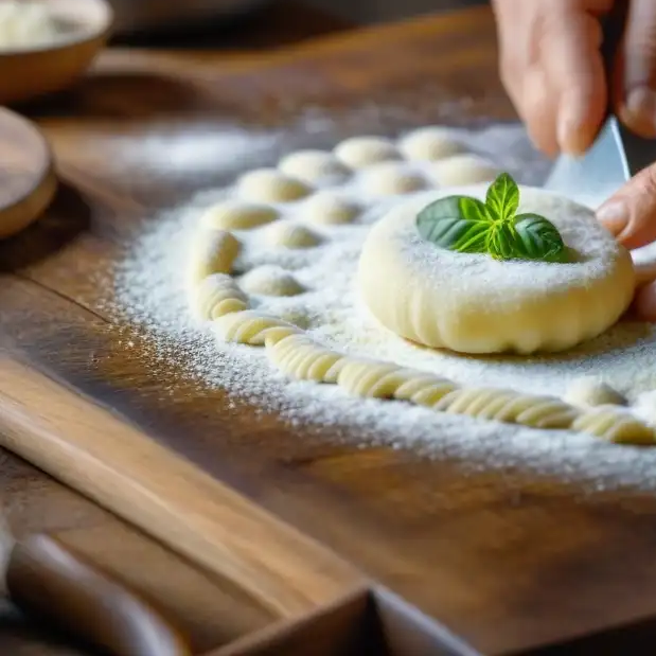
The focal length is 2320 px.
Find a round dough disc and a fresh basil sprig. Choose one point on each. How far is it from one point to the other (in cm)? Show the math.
Round dough disc: pixel (495, 286), depth ≈ 87.5 cm
Fresh basil sprig: pixel (491, 225), depth ≈ 89.6 cm
Offset across the image ≈ 2.3 cm
Depth offset = 89.6 - 87.5 = 2.1 cm
Distance = sqrt(offset across the image^2 + depth offset^2) = sqrt(2.3^2 + 2.1^2) = 3.1 cm
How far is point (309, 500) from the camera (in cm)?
78.9
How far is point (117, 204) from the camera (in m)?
1.012
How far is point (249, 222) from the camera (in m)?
0.985
